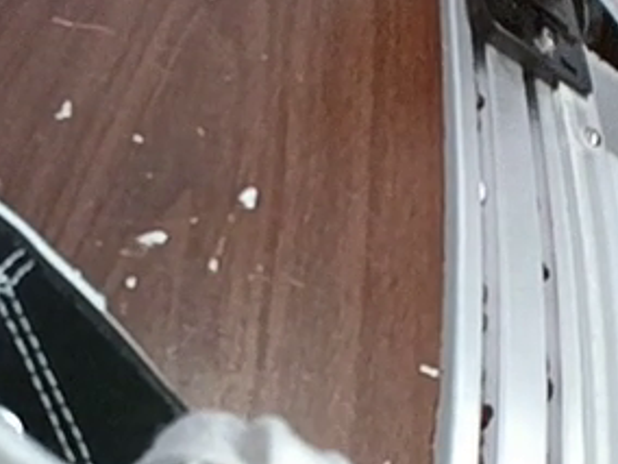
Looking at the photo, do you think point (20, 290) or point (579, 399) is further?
point (579, 399)

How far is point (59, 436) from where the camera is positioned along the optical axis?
11.0 cm

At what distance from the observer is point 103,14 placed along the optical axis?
20.2 centimetres

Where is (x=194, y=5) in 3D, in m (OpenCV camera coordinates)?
(-0.034, -0.072, 0.225)

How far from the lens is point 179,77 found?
0.673ft

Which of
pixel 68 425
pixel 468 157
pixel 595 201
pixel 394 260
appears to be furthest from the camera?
pixel 595 201

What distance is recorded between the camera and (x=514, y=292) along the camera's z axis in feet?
0.786

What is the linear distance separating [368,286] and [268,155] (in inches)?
1.82

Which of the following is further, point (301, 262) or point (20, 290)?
point (301, 262)

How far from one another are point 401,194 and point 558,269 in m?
0.073

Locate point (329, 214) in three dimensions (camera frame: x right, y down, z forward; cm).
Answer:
(0.6, -0.5, 21.0)

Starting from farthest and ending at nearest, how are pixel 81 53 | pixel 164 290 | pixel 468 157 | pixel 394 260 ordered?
pixel 468 157 > pixel 394 260 > pixel 81 53 > pixel 164 290

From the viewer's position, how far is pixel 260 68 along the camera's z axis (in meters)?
0.225

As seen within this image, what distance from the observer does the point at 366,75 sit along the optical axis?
253 mm

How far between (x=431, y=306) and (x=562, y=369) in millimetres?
58

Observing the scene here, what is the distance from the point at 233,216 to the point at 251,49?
0.066m

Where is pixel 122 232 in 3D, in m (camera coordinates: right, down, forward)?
(-0.044, 0.000, 0.170)

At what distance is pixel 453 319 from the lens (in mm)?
218

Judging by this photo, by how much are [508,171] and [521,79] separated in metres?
0.066

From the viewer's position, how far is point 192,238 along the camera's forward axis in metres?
0.180

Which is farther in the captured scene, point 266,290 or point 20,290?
point 266,290

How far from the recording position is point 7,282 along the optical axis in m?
0.116
